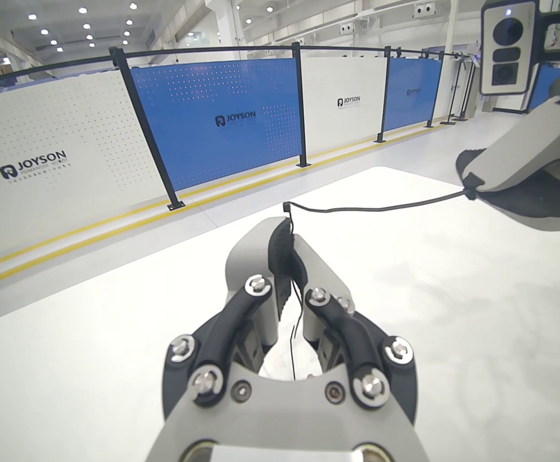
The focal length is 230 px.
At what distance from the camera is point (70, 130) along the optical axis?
1381 mm

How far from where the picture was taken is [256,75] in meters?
1.912

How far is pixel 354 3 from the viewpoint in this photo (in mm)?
4180

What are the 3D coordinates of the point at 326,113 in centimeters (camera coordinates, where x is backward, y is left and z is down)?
(-245.3, -50.6, -129.3)

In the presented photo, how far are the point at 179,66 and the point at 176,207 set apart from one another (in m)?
1.058

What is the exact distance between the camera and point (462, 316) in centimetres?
24.9

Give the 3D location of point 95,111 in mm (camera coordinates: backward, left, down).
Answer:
(-1418, 1196, -774)

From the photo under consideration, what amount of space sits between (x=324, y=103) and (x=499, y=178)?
2.689m

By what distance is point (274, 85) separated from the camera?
2025mm

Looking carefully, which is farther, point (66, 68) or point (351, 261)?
point (66, 68)

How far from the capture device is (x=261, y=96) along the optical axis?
6.599 ft

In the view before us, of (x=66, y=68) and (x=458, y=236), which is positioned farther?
(x=66, y=68)

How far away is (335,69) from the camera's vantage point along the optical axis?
2269 mm

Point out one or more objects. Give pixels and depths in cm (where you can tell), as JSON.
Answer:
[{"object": "white bench", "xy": [426, 325], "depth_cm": 24.8}, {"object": "thin black plastic zip tie", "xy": [380, 209]}]

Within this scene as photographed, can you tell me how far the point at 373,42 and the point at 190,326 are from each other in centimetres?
616.6

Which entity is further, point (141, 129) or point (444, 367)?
point (141, 129)

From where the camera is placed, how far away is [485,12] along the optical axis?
12.5cm

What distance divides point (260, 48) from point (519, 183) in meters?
2.545
